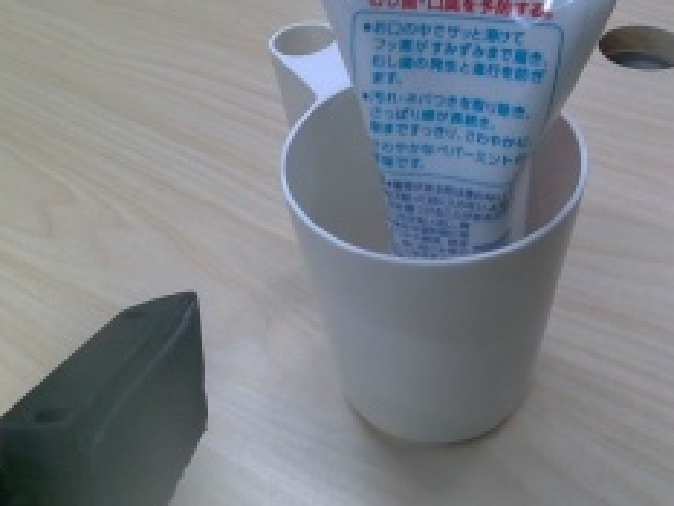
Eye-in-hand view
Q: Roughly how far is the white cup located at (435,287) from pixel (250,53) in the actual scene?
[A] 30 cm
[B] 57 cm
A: A
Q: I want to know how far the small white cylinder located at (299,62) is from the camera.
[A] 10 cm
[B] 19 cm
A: B
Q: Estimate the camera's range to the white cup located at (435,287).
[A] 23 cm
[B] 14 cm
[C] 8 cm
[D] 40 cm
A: B
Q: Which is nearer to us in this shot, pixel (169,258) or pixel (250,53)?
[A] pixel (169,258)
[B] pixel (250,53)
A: A
